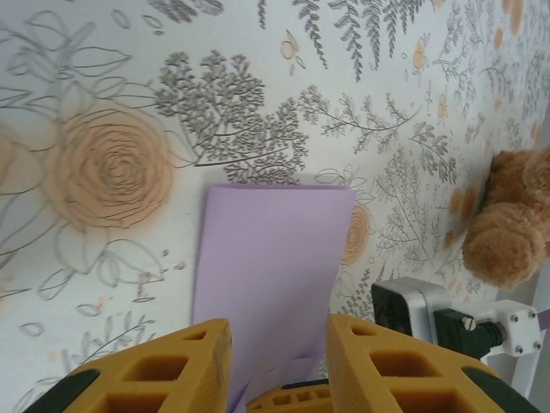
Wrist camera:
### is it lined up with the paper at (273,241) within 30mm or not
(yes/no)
Yes.

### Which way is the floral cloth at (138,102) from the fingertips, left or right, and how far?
Left by 46mm.

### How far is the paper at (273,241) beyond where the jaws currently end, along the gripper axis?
73mm.

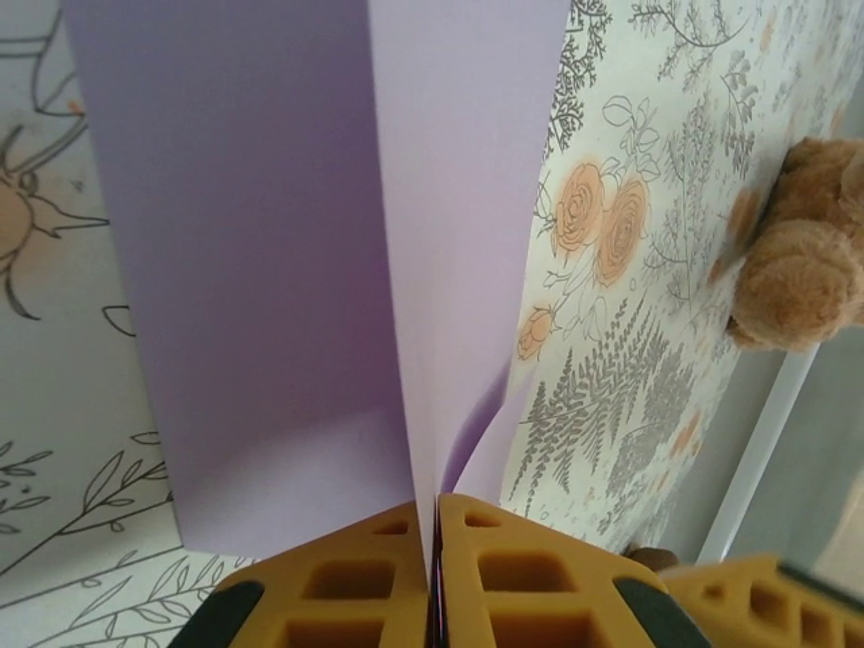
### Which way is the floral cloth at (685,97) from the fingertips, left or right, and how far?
Right by 91mm.

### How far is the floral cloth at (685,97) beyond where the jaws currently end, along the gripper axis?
142mm.

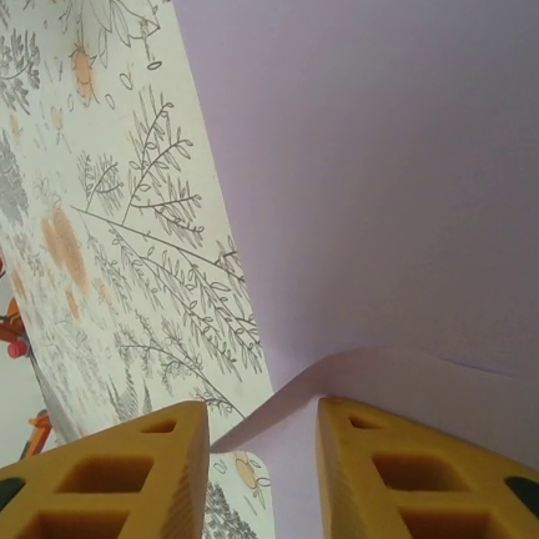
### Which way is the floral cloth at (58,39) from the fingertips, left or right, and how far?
Left by 69mm.

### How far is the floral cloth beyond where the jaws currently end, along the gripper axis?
109mm.

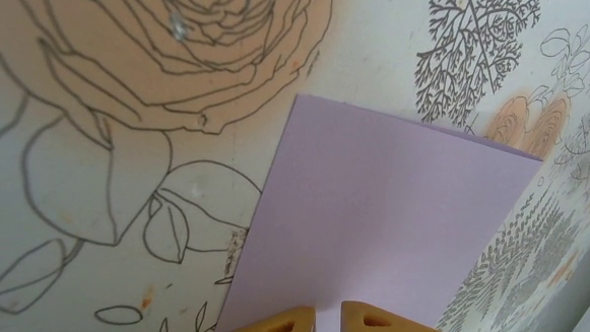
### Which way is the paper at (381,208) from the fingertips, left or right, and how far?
Right by 12mm.

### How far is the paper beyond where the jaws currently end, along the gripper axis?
10mm.

